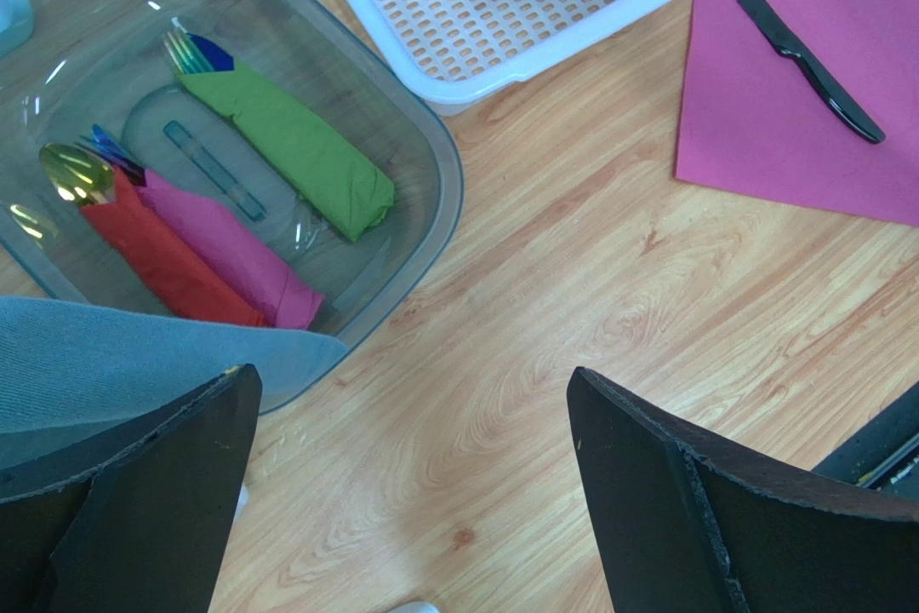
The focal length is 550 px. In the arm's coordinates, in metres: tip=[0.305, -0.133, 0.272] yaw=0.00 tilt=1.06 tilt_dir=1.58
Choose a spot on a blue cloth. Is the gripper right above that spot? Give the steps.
Blue cloth: at (18, 371)
Going straight down, the gripper lands at: (422, 401)
Error right in the picture ≈ -0.086 m
Error up in the picture ≈ 0.000 m
Picture right, in the arm's axes = (cos(yaw), sin(yaw)) = (cos(0.00), sin(0.00)) = (1.000, 0.000)
Picture up, in the arm's axes = (-sin(yaw), cos(yaw)) = (0.000, 1.000)
Move = error right · picture right + error up · picture up = -0.086 · (1.000, 0.000) + 0.000 · (0.000, 1.000) = (-0.086, 0.000) m
Goal = tip + move = (0.305, -0.133) + (-0.086, 0.000) = (0.219, -0.133) m
Distance to move = √((-0.086)² + 0.000²) = 0.086 m
Lined up (within 0.02 m)? 0.086 ≥ 0.02, so no
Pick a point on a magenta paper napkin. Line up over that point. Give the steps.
Magenta paper napkin: at (759, 141)
Going straight down, the gripper lands at: (422, 401)
Error right in the picture ≈ 0.269 m
Error up in the picture ≈ 0.206 m
Picture right, in the arm's axes = (cos(yaw), sin(yaw)) = (cos(0.00), sin(0.00)) = (1.000, 0.000)
Picture up, in the arm's axes = (-sin(yaw), cos(yaw)) = (0.000, 1.000)
Move = error right · picture right + error up · picture up = 0.269 · (1.000, 0.000) + 0.206 · (0.000, 1.000) = (0.269, 0.206) m
Goal = tip + move = (0.305, -0.133) + (0.269, 0.206) = (0.574, 0.073) m
Distance to move = √(0.269² + 0.206²) = 0.339 m
Lined up before the move (within 0.02 m)? 0.339 ≥ 0.02, so no
